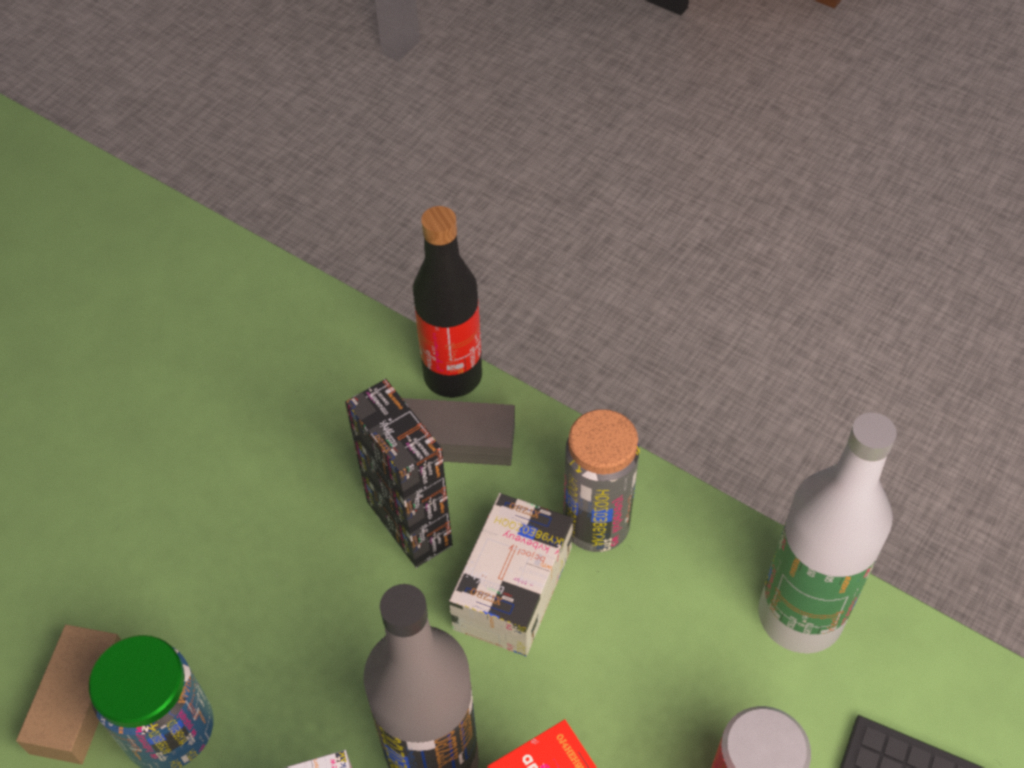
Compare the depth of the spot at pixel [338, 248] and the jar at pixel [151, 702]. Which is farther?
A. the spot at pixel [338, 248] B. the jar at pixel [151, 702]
A. the spot at pixel [338, 248]
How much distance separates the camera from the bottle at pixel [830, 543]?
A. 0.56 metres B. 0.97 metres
B. 0.97 metres
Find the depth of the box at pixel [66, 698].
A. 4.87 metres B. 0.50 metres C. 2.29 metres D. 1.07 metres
D. 1.07 metres
